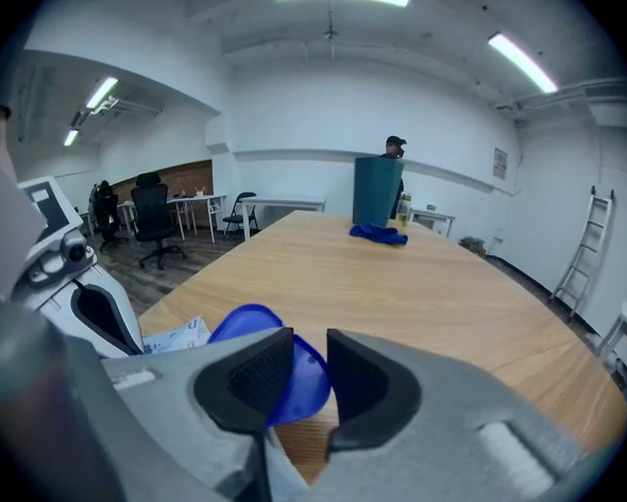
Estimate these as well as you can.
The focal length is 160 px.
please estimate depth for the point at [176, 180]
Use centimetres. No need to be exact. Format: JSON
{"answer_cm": 256}
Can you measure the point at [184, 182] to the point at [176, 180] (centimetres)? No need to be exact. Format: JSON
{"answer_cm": 23}
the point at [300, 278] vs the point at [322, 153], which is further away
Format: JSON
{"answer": "point at [322, 153]"}
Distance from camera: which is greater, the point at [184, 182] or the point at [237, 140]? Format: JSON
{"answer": "point at [184, 182]"}
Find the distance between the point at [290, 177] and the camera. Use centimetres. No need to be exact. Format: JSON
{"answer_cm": 247}
